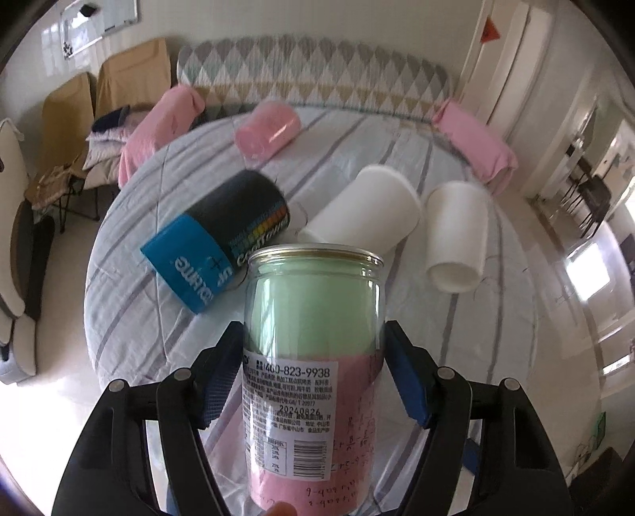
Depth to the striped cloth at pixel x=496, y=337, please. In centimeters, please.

17.8 centimeters

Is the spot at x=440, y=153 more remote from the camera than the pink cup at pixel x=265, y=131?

Yes

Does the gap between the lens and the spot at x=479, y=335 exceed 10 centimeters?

Yes

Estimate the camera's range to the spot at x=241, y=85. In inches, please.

36.6 inches

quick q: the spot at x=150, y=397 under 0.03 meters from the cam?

No

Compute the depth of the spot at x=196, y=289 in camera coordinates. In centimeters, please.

14.3 centimeters

